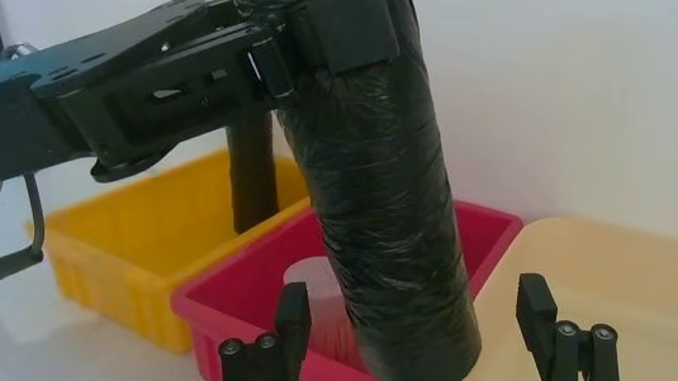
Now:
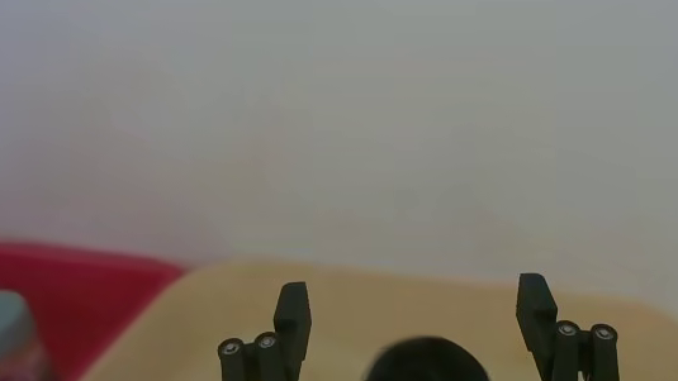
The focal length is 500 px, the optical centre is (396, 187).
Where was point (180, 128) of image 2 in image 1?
[557, 102]
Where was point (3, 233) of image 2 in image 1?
hidden
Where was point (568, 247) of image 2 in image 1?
out of view
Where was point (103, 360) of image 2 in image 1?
[500, 269]
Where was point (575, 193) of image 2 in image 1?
out of view
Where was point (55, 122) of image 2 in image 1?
[447, 91]
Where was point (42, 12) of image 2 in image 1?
[473, 4]
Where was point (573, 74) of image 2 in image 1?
out of view
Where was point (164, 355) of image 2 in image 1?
[517, 285]
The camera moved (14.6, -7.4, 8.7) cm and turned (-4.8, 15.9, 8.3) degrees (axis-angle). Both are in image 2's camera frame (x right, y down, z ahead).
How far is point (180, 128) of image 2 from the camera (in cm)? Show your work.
Match in image 1: (557, 102)
Lens distortion: small
Corrected for the turn = (557, 102) rotated by (4.8, -15.9, -8.3) degrees = (399, 51)
Disparity in x = 399 - 180 = 219 px
Pixels from centre = 399 - 396 = 3 px
Depth = (focal length * move right - pixels from centre * move ahead) / disparity = (500 * 14.6 - 3 * 8.7) / 219 = (7300 - 26.1) / 219 = 7273.9 / 219 = 33.2 cm
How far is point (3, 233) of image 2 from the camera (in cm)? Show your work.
Match in image 1: hidden, so can't triangulate
Estimated depth ~ 40.3 cm
